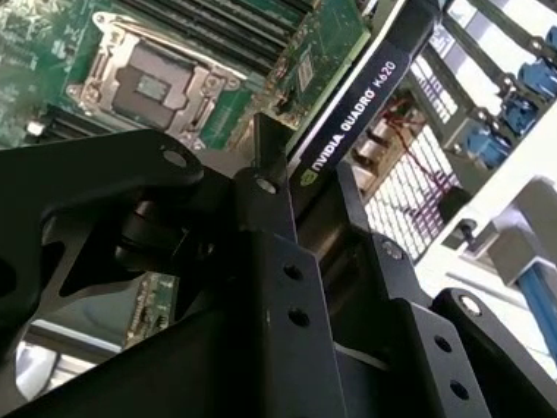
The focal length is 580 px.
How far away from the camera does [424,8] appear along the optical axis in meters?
0.123

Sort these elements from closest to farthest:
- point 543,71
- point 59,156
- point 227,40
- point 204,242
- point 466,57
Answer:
point 59,156, point 204,242, point 543,71, point 466,57, point 227,40

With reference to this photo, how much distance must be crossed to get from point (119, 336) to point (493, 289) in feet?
1.155

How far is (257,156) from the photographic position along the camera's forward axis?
13.1cm

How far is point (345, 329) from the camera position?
11.0cm

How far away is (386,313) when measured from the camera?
0.329ft

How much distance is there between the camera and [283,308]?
3.23 inches

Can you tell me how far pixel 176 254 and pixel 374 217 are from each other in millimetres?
278

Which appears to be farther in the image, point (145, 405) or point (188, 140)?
point (188, 140)

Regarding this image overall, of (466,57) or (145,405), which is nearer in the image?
(145,405)

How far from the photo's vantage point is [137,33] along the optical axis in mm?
364

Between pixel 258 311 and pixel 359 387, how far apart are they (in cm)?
1.8

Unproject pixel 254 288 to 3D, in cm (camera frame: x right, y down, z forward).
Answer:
(-0.4, 1.1, 8.4)

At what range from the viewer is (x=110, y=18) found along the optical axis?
1.182ft

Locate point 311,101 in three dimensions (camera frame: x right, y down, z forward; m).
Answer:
(0.008, -0.026, 0.139)

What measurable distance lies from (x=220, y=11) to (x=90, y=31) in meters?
0.085

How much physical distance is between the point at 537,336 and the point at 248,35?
411 mm

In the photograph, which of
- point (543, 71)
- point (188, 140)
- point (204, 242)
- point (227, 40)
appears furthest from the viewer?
point (188, 140)

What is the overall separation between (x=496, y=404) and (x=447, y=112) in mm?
232

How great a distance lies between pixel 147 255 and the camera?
10.8 cm

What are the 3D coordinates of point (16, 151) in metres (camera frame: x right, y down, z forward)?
(-0.040, -0.009, 0.087)

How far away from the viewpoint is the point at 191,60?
0.376 meters

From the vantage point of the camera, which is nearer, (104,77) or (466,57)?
(466,57)
